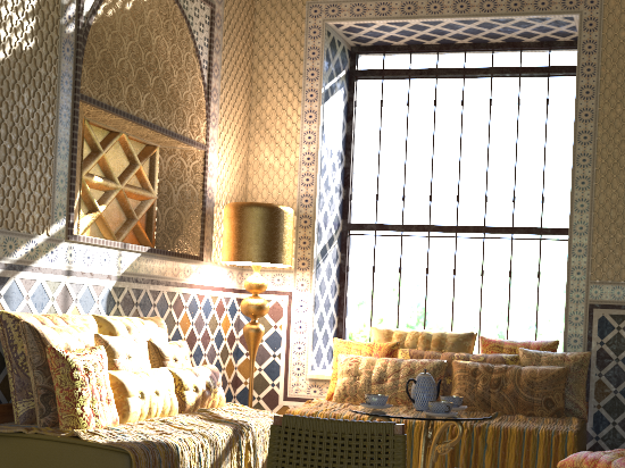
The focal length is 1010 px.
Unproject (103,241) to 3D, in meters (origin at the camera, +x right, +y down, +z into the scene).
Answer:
(-1.77, 0.07, 8.79)

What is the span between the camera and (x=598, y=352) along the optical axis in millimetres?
10188

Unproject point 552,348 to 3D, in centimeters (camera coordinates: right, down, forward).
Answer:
(249, 118, 1022)

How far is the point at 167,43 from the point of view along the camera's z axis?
990 cm

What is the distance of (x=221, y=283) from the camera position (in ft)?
36.3

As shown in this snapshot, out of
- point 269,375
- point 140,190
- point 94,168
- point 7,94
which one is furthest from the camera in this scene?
point 269,375

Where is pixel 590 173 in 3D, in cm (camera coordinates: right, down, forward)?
(290, -64, 1040)

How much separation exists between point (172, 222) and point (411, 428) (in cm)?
321

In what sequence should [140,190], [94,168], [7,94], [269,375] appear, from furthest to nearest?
1. [269,375]
2. [140,190]
3. [94,168]
4. [7,94]

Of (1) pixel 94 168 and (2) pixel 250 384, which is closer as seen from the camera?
(1) pixel 94 168

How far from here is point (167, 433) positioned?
7.45 metres

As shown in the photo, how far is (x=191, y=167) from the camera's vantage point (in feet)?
34.6

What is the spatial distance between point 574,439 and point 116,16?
550 cm

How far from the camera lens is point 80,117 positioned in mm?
8745

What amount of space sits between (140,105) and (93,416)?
3.29 metres

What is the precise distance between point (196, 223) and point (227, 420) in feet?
9.07

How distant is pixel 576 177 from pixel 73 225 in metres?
5.16

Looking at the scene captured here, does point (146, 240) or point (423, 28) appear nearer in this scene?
point (146, 240)

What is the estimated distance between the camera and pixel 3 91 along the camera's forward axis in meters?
7.57

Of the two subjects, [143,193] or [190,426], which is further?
[143,193]

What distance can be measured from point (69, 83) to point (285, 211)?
2.89 m

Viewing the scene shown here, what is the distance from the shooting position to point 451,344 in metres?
10.4

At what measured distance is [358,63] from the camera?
1247 cm
